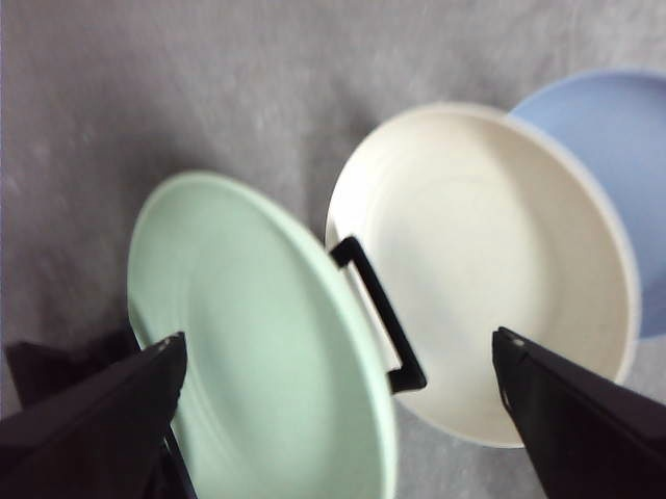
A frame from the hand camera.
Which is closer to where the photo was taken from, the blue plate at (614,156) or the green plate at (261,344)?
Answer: green plate
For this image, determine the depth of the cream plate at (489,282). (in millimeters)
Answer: 277
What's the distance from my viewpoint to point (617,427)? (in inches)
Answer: 3.3
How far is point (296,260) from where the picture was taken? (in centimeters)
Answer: 19.8
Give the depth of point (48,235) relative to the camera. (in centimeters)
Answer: 32.3
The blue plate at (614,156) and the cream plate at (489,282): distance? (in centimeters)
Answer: 15.5
